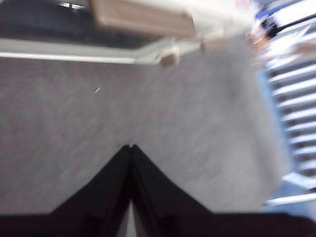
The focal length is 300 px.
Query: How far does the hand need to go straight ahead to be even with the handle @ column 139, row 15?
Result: Still 5.9 in.
